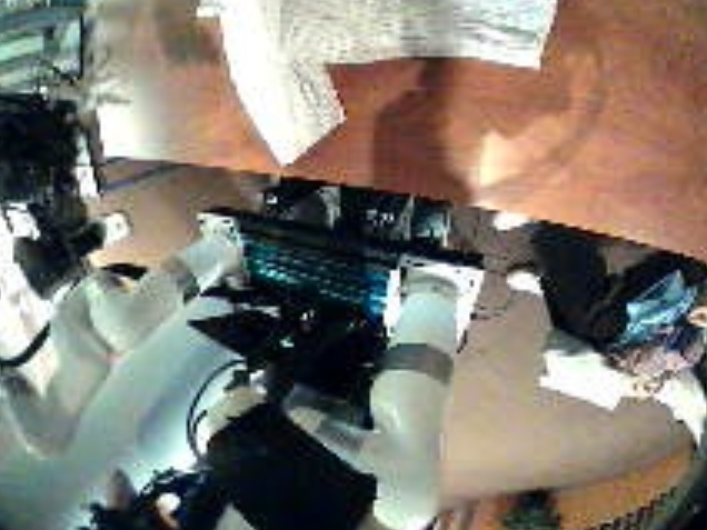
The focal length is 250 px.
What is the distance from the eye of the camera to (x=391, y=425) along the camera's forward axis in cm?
23.4

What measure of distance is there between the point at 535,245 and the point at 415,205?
46.3 cm

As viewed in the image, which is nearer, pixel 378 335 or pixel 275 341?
pixel 275 341

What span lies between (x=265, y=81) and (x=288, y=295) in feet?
1.39

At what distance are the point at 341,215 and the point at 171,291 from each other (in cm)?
55.3

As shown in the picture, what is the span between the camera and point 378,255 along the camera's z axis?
409 millimetres

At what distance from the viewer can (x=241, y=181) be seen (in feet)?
4.30

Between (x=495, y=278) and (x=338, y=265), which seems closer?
(x=338, y=265)

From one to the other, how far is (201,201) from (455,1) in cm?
184.1

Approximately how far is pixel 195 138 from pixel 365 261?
374 mm

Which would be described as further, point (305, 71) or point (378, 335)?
point (378, 335)

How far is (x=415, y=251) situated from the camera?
0.39 meters

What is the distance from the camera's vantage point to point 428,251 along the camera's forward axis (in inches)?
15.48

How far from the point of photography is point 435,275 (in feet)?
1.25

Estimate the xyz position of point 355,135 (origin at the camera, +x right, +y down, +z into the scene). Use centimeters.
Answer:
(0.3, -14.9, 26.5)

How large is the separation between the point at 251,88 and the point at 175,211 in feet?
6.67

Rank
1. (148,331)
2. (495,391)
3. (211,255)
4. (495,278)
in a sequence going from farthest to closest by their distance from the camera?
(495,391)
(495,278)
(211,255)
(148,331)

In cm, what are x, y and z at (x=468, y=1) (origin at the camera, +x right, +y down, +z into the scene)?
(11.9, -24.3, 14.3)

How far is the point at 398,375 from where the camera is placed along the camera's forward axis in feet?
0.90

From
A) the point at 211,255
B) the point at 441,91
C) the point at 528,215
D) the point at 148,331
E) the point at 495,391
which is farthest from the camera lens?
the point at 495,391

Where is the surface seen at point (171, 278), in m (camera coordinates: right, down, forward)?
(-0.337, 0.038, 0.407)

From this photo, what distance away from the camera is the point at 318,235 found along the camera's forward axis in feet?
1.47

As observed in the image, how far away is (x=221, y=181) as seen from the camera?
4.516ft
